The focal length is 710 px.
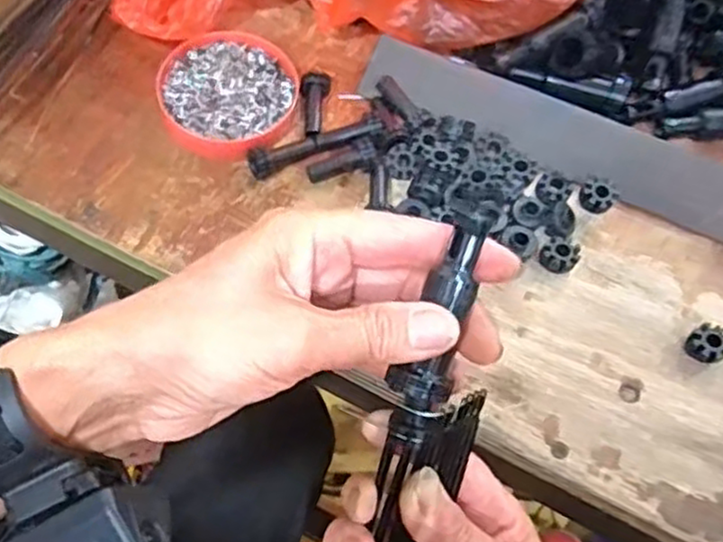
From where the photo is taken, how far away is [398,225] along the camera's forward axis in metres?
0.259

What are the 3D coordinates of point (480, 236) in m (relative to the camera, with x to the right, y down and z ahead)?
(0.038, -0.010, 0.255)

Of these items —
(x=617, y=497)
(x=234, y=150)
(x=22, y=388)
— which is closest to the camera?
(x=22, y=388)

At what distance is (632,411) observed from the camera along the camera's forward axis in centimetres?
37.6

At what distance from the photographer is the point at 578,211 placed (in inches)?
16.83

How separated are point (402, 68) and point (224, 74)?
10.6cm

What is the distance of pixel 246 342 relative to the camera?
219 millimetres

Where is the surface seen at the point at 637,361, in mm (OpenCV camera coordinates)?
(137, 49, 389)

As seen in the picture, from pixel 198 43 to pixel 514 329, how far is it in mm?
248

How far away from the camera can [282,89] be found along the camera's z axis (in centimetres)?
43.2

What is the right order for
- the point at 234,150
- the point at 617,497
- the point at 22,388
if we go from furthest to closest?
the point at 234,150 → the point at 617,497 → the point at 22,388

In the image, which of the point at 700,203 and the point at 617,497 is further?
the point at 700,203

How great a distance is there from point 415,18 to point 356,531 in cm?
30.6

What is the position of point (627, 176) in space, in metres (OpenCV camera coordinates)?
(0.142, -0.049, 0.430)

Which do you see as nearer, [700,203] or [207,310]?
[207,310]

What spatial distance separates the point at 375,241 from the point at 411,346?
0.039 meters

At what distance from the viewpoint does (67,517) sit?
0.729 ft

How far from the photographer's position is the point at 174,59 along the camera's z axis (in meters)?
0.424

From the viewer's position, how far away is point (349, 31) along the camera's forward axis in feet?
1.547

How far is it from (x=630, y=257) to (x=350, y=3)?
0.211 m

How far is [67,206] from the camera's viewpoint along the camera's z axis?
15.12 inches

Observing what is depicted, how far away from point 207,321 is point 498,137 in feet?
0.870

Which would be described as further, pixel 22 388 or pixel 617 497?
pixel 617 497
